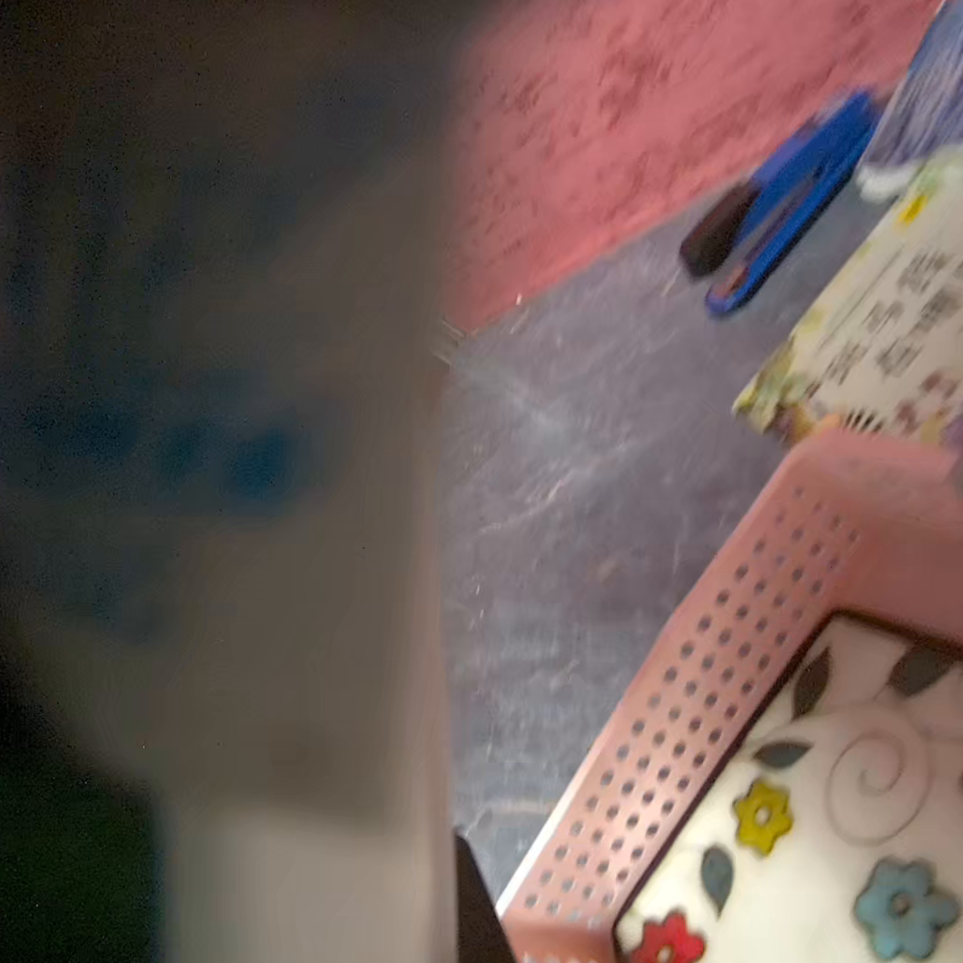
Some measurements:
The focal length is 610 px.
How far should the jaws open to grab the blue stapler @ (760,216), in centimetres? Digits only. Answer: 5.6
